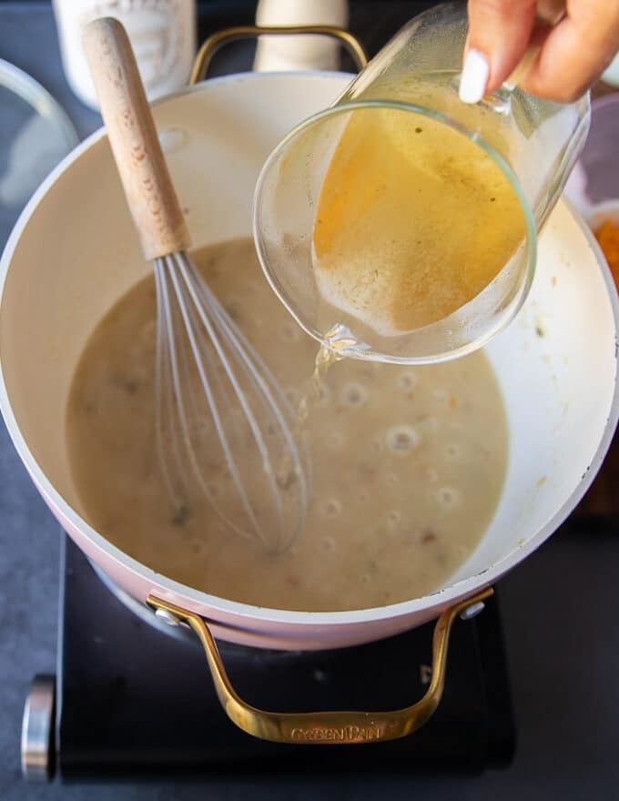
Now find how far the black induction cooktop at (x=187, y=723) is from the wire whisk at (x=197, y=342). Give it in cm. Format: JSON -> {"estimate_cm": 21.8}
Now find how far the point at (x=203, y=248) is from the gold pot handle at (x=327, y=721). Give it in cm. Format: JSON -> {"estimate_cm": 33.7}
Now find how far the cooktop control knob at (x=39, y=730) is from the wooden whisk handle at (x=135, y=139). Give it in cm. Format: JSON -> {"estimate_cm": 28.9}
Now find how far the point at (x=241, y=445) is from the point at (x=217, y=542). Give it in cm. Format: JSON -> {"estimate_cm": 6.1}
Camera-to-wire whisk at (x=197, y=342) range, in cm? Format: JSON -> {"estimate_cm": 77.2}
